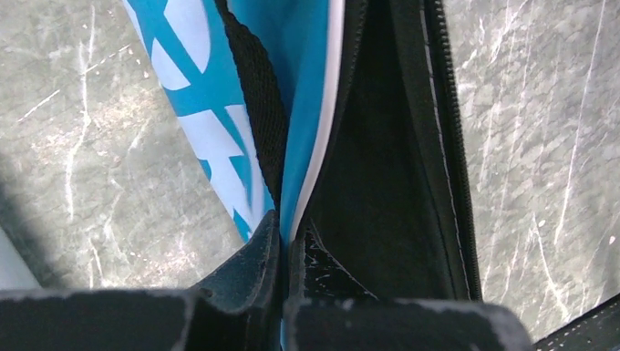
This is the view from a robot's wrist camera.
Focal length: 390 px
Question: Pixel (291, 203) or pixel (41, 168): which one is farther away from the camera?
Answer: pixel (41, 168)

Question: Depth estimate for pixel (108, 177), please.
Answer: approximately 25.4 cm

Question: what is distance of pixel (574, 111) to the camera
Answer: approximately 36.4 cm

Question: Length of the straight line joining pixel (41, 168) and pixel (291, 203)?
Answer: approximately 20.4 cm

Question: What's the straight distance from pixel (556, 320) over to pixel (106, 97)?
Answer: approximately 47.5 cm

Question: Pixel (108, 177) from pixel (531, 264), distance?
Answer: approximately 38.5 cm

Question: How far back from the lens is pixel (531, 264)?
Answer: approximately 38.9 cm

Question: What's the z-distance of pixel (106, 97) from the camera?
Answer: approximately 24.3 cm

